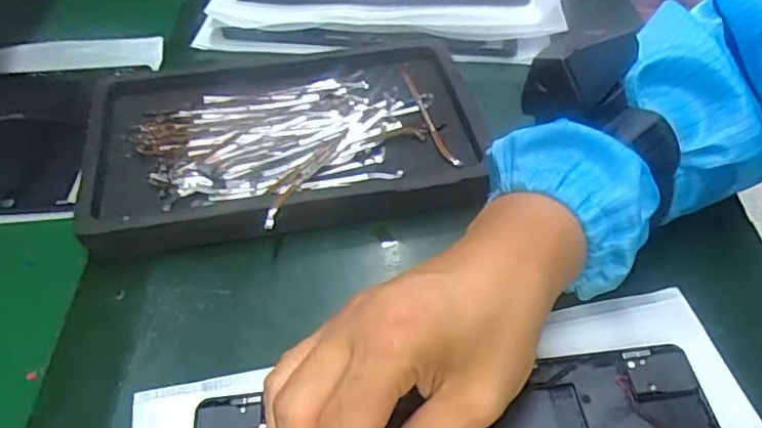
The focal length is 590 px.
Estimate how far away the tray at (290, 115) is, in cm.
38.4
